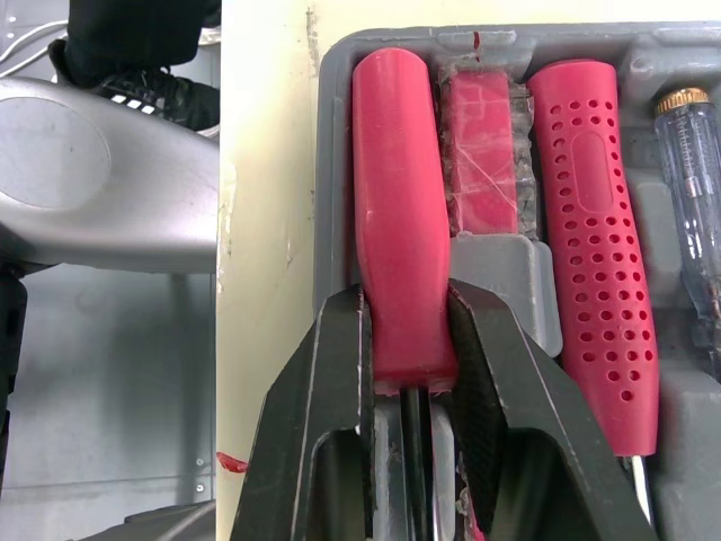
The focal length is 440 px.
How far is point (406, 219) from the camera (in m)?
0.091
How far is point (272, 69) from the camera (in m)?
0.138
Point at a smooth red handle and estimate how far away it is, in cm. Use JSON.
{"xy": [401, 219], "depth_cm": 9.1}
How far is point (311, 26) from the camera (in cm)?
14.0
